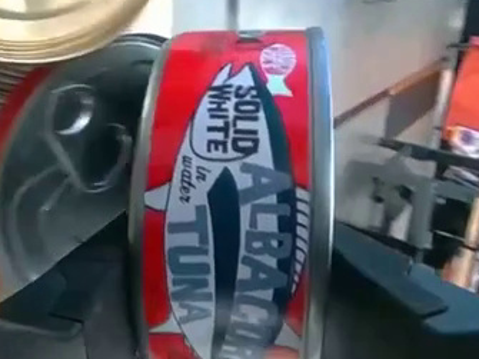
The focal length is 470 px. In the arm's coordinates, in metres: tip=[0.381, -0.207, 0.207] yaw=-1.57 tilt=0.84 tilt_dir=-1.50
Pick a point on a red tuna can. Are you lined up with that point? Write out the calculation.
Red tuna can: at (236, 203)
Spot straight below the gripper: (134, 189)
Gap right in the picture ≈ -0.020 m (as if seen from straight overhead; perspective puts the point's pixel right of the landing spot)
Gap up in the picture ≈ 0.017 m (as if seen from straight overhead; perspective puts the point's pixel below the landing spot)
Picture right, in the arm's axes = (cos(yaw), sin(yaw)) = (cos(-1.57), sin(-1.57)) = (0.001, -1.000)
Picture up, in the arm's axes = (-sin(yaw), cos(yaw)) = (1.000, 0.001)
Move = gap right · picture right + gap up · picture up = -0.020 · (0.001, -1.000) + 0.017 · (1.000, 0.001) = (0.017, 0.020) m
New position = tip + move = (0.381, -0.207) + (0.017, 0.020) = (0.398, -0.187) m
Length of the move = √(0.017² + 0.020²) = 0.026 m
Lined up (within 0.02 m)? 0.026 ≥ 0.02, so no
